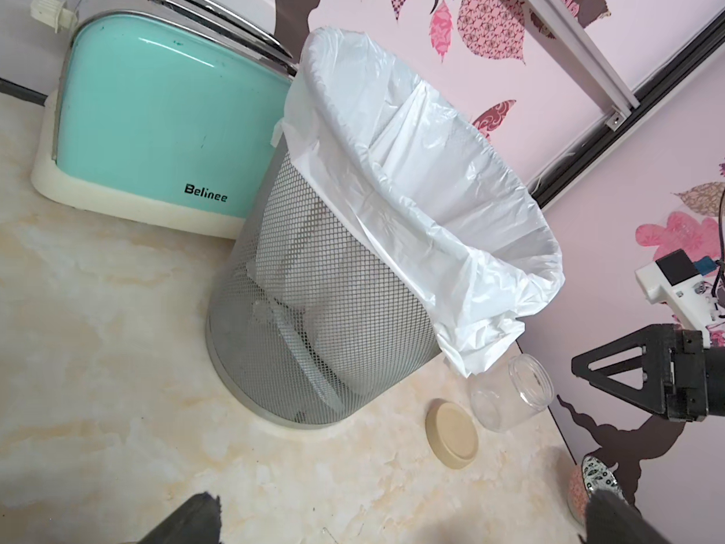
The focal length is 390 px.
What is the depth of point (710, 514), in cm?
64.6
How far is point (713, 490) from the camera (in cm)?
64.7
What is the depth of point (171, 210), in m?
0.411
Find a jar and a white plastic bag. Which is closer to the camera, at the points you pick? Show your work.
Jar: pixel (512, 390), depth ≈ 57.5 cm
White plastic bag: pixel (407, 173), depth ≈ 43.1 cm
Depths: 43.1 < 57.5
Closer to the camera: white plastic bag
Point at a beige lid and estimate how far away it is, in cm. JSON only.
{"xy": [450, 429], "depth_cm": 53.6}
